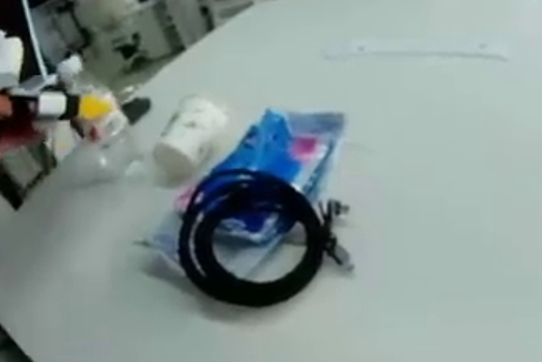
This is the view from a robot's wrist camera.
Which side should I shove the cup from, right or left, so it slides out of the frame across the closer side edge?
Answer:
Right.
With image x growing to the right, if the target is the cup and the gripper is at the strip, is the error (target x minus gripper x) positive or negative?
Answer:
Negative.
Scanning the image like a line of English text, which would you come to first, the blue packet located at (286, 162) or the strip?
Answer:
The blue packet.
If you crop this photo from the bottom edge upward, is the strip the last of the two to be cut away, compared with the blue packet located at (286, 162)?
Answer:
Yes.
Sliding a ruler held flat across the picture from its top edge downward, which of the strip or the blue packet located at (286, 162) does the ruler reach first?
Answer:
The strip.
Switching sharp focus from the blue packet located at (286, 162) to the strip, should the focus distance move nearer or farther?
Answer:
Farther.
